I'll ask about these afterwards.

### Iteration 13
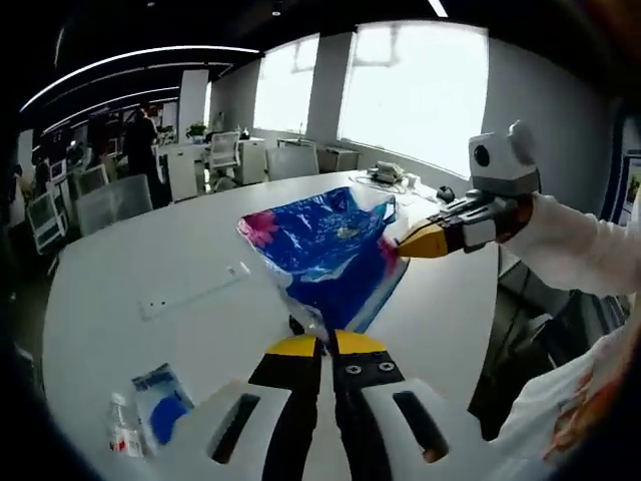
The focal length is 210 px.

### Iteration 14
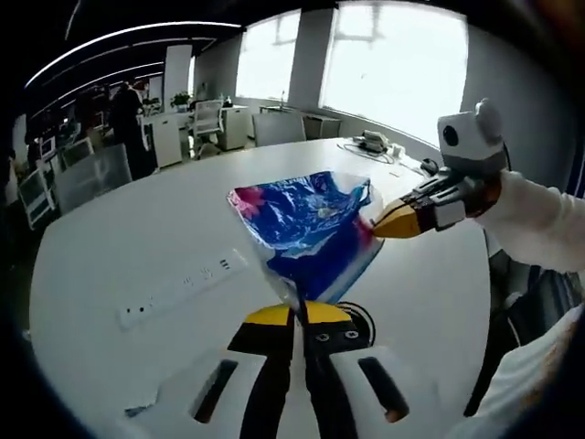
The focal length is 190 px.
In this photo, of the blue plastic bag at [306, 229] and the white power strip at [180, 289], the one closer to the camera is the blue plastic bag.
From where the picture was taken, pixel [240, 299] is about 1 ft away.
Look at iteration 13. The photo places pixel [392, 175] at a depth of 5 ft.
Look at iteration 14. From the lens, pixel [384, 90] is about 6 ft away.
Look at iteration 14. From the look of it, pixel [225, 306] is 1 ft from the camera.
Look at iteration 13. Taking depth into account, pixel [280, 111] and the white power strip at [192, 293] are 12 ft apart.
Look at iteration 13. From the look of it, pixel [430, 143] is 6 ft from the camera.
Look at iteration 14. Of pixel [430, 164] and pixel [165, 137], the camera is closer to pixel [430, 164].
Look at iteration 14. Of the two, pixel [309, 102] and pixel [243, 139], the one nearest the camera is pixel [309, 102].
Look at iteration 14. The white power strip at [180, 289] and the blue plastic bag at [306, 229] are 1 ft apart.
